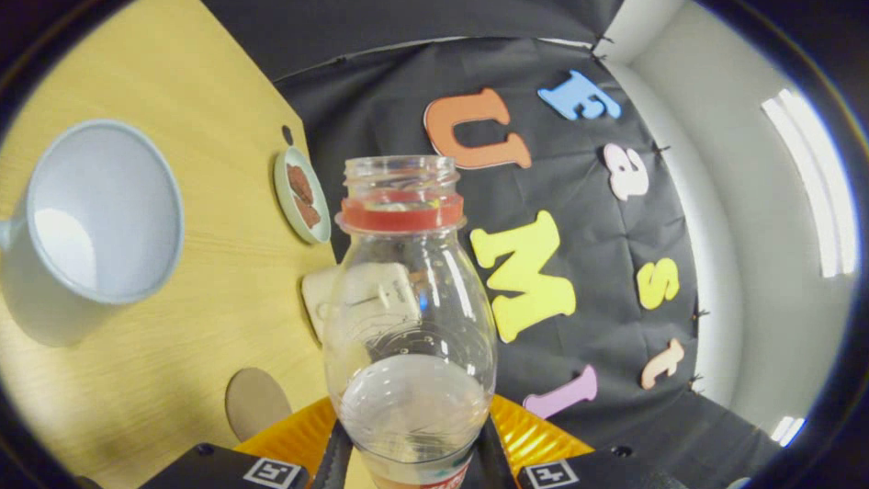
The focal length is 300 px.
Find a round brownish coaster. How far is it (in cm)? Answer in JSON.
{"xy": [255, 398], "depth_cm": 24.0}
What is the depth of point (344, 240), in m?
0.71
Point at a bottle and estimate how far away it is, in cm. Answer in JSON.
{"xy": [411, 352], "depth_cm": 8.6}
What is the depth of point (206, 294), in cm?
23.7
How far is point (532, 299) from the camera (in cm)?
80.5
